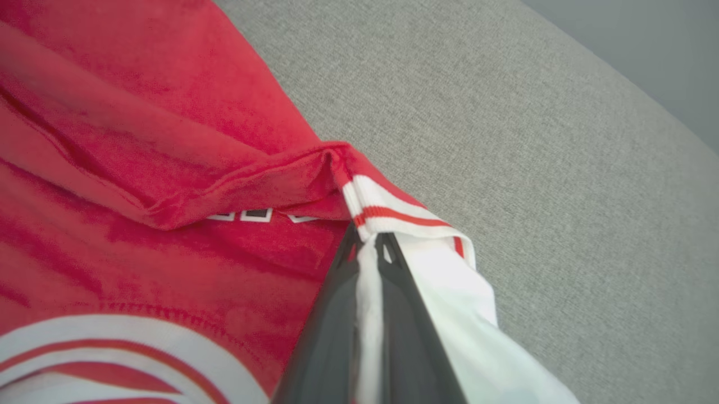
### Pick the nearer of point (572, 126) and point (574, 352).
Point (574, 352)

### How far away from the viewer does point (514, 306) sit (mm)?
140 millimetres

### Depth reading at point (409, 75) (mm)?
160 millimetres

### What's the distance from my viewpoint to point (543, 152) (mm)?
167 millimetres

### What's the camera's distance to point (321, 77) (mm)?
148 millimetres

